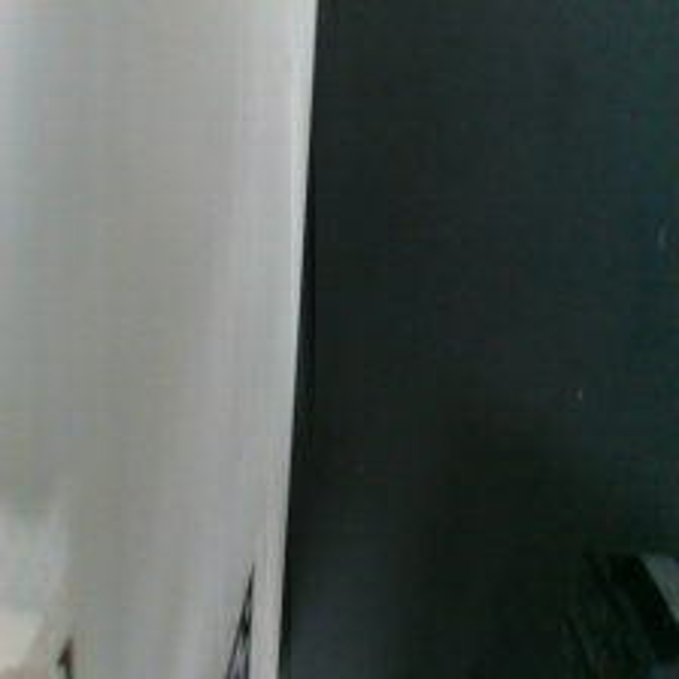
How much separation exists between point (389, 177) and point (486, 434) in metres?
0.05

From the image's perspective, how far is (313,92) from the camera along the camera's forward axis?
0.11 meters

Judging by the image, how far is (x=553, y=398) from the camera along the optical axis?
0.13 m

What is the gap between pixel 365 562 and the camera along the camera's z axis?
0.14m

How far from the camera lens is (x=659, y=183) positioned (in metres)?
0.11

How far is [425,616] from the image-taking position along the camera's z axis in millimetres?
142

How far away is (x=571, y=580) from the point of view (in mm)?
136

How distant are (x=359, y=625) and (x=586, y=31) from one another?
0.353 ft

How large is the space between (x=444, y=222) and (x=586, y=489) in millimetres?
57

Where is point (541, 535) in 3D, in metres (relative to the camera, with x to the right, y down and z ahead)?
(0.055, 0.032, 0.134)

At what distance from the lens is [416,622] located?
14.3 centimetres

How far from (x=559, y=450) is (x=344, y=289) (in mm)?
63

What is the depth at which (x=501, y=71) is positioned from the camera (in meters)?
0.11

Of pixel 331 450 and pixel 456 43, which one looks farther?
pixel 331 450

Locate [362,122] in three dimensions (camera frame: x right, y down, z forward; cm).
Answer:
(0.4, -2.9, 11.7)

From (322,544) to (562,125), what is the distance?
89 millimetres

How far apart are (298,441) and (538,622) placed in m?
0.08

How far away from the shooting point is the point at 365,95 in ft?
0.38

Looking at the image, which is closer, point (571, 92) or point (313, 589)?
point (571, 92)

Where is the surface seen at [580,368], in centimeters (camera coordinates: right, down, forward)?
(6.1, 0.5, 12.4)
